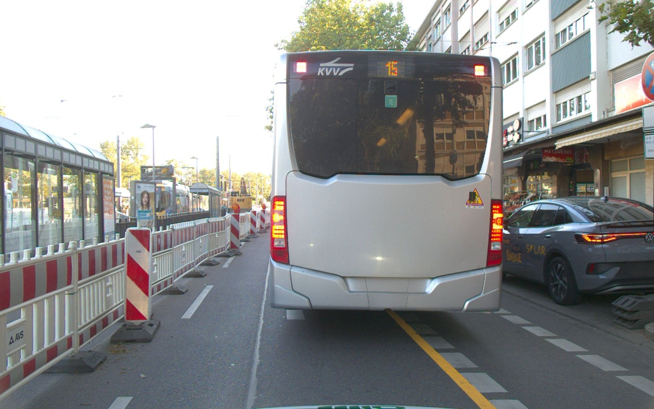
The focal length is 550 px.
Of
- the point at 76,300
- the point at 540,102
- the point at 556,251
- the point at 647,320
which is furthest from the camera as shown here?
the point at 540,102

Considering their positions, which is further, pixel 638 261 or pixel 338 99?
pixel 638 261

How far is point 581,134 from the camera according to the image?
16.3 metres

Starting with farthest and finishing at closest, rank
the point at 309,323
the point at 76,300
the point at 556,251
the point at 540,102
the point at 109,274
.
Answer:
the point at 540,102, the point at 556,251, the point at 109,274, the point at 309,323, the point at 76,300

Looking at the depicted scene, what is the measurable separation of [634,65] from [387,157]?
1545 centimetres

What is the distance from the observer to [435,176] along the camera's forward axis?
5.69 meters

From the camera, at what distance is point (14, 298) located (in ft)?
12.9

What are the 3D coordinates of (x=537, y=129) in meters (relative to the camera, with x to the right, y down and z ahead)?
(9.31, -3.09, 24.98)

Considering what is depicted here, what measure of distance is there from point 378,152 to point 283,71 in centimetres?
127

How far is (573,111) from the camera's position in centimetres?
2146

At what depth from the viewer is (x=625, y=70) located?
18080 mm

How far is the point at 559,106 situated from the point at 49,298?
2179cm

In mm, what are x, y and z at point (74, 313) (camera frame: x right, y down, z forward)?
(-2339, 973, 4996)

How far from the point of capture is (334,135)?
572 cm

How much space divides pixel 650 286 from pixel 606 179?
1228 cm

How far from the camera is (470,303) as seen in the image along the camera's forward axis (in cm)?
575

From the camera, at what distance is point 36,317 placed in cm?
431

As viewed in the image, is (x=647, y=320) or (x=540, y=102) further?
(x=540, y=102)

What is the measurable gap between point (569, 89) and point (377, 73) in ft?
59.0

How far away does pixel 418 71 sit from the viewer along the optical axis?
5.74m

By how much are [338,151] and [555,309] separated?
4.77 m

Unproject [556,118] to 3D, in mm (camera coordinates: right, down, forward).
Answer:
(9108, -3194, 22360)
